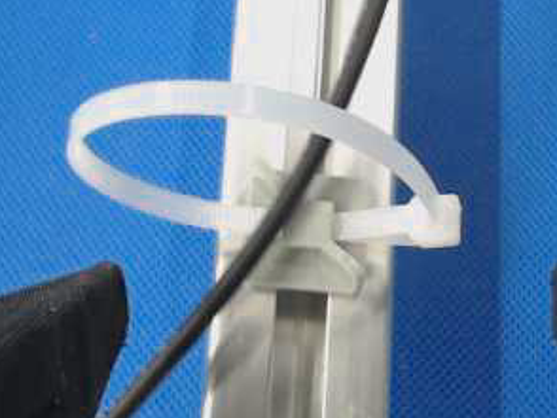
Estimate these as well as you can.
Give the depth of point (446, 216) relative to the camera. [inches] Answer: 7.6 in.
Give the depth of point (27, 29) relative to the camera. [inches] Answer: 9.9 in.
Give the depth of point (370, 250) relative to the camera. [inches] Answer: 7.9 in.
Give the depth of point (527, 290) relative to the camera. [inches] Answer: 9.1 in.
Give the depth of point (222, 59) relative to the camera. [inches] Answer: 9.8 in.
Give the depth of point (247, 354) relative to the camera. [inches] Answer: 7.7 in.
